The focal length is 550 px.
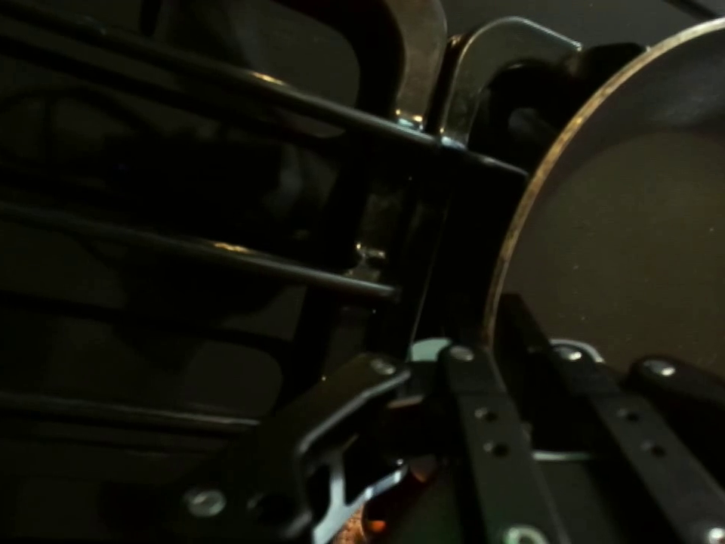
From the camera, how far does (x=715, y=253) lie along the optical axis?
6.82 inches

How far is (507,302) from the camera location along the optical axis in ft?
0.52

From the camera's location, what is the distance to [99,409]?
0.546 ft

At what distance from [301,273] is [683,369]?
0.357 feet

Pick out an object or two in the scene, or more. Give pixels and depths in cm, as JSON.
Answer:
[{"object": "pan", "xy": [649, 227], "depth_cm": 16.6}]

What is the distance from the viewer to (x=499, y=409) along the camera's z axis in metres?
0.10

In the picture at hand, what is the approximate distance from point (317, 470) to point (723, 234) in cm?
15.2

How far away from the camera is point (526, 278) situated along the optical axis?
159mm

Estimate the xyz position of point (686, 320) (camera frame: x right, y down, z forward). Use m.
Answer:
(0.105, 0.016, 0.175)

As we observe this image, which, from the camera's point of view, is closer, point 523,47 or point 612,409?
point 612,409

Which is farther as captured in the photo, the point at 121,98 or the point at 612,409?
the point at 121,98

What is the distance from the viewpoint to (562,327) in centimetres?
16.7

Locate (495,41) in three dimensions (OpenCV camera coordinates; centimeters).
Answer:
(5.0, -8.7, 20.9)

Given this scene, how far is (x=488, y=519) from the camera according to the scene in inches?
2.77

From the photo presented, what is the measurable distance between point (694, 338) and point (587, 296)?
0.146 ft

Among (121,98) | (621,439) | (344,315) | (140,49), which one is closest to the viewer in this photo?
(621,439)

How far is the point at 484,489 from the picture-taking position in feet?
0.25

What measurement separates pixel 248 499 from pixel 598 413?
2.39 inches
